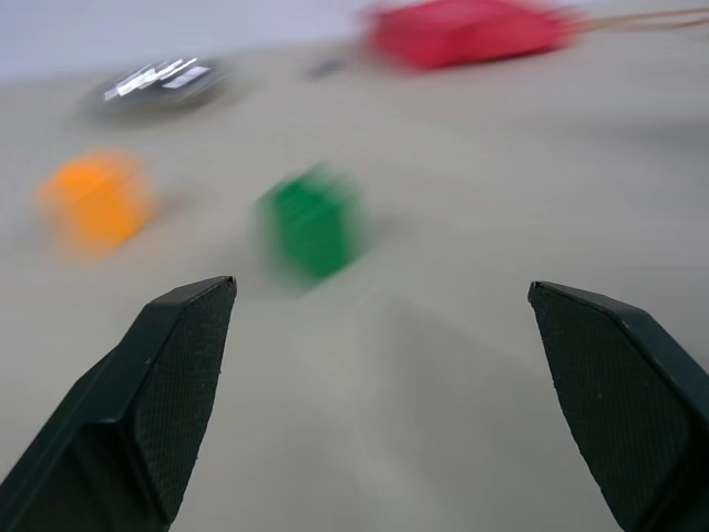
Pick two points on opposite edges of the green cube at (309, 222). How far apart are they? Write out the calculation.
Physical span: about 5.0 cm
Opposite edges: (290, 178), (332, 274)
Span in pixels = sqrt((332 - 290)^2 + (274 - 178)^2) = 105 px
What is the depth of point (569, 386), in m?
0.087
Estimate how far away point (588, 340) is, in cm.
7.9
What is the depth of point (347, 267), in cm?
19.4
